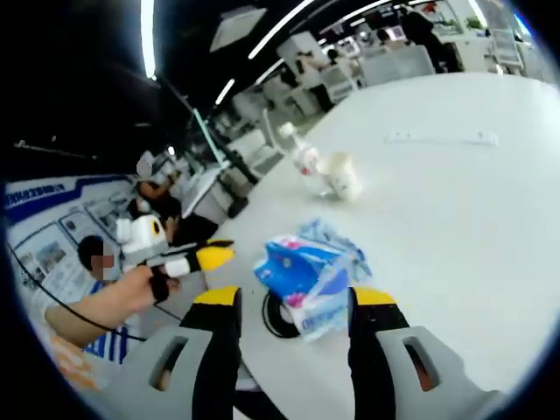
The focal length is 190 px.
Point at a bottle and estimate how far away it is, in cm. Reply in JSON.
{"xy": [304, 155], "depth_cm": 35.4}
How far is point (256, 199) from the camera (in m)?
0.62
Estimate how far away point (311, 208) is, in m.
0.41
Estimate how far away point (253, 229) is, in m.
0.50
